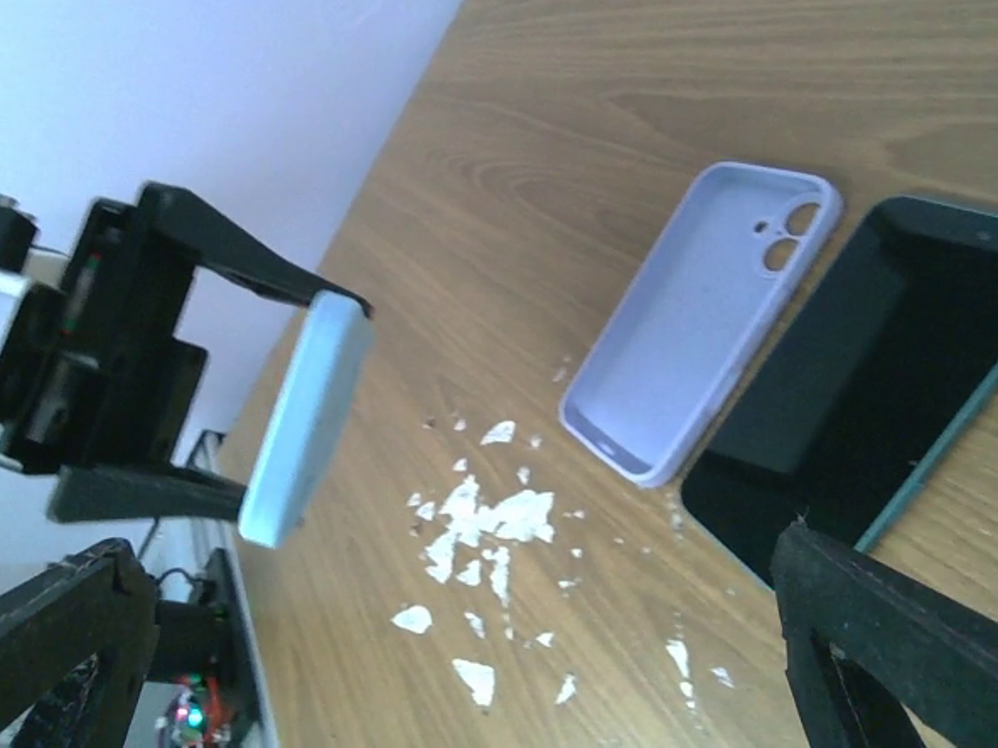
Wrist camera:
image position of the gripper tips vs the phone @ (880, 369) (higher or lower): Lower
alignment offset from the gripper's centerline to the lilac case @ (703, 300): Right 11.1 centimetres / down 4.3 centimetres
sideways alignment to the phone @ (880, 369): Right 14.5 centimetres
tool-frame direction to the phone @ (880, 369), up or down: Down
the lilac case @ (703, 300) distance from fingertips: 24.1 centimetres
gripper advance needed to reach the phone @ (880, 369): 12.9 centimetres
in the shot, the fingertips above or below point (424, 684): Above
